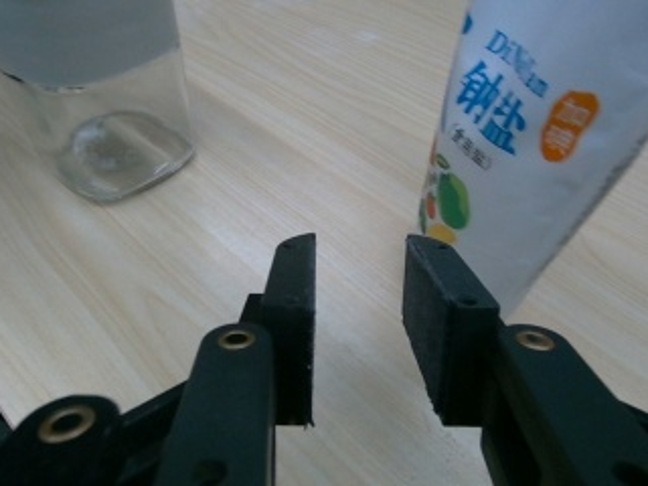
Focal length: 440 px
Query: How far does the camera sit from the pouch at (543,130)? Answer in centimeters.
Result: Around 10.9 centimeters.
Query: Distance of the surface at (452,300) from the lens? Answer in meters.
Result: Close to 0.075 meters.
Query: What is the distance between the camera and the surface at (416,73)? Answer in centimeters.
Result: The depth is 33.7 centimeters.
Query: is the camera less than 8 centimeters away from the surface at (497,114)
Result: No.
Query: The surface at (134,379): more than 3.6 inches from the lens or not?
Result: Yes.
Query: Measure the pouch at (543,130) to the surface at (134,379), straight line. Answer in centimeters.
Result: About 16.3 centimeters apart.
